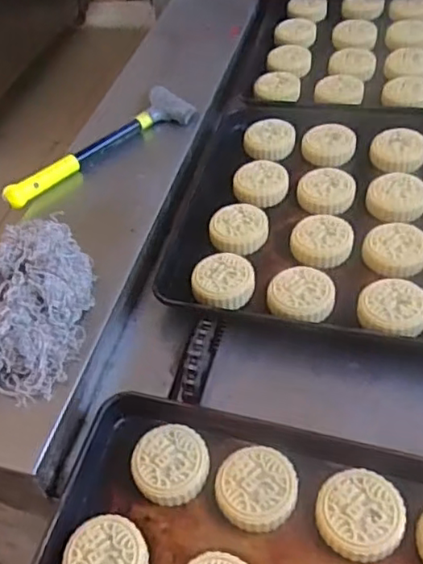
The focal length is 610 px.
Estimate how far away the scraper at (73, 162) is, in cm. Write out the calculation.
Opposite edges: (2, 192), (184, 99)
True span ≈ 29.0 cm
Apparent span = √((184 - 2)² + (192 - 99)²) = 204 px
Distance from the camera = focal length × true span / apparent span = 610 × 29.0 / 204 = 86.7 cm
